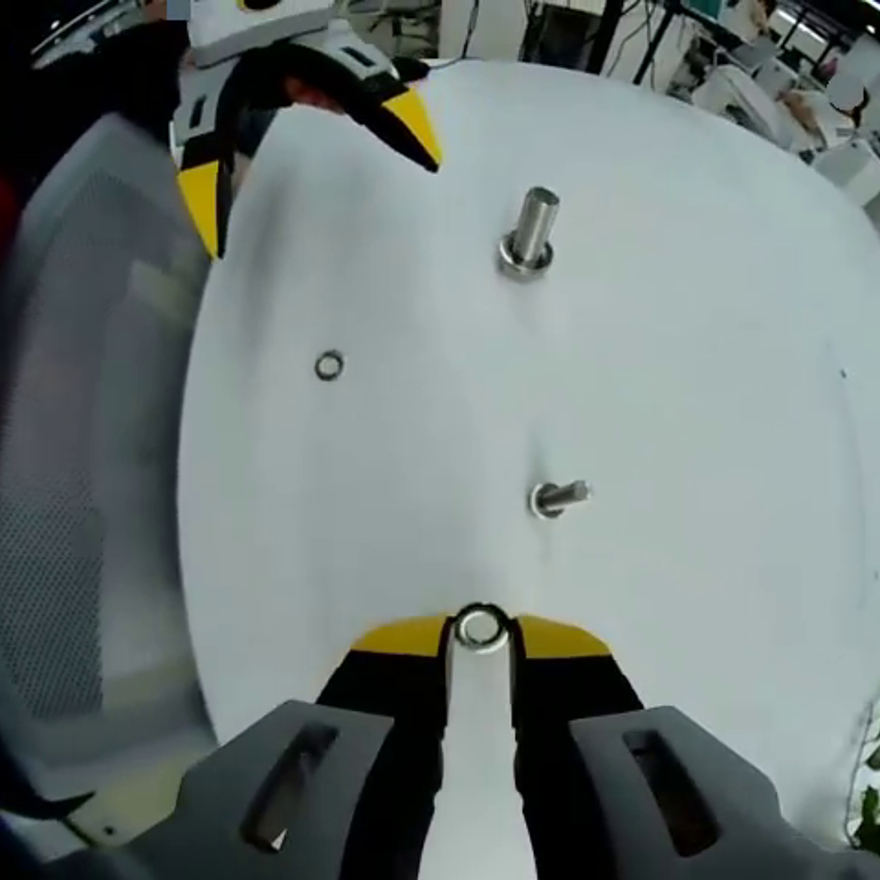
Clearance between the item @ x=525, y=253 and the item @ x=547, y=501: 13 cm
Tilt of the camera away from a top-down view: 13 deg
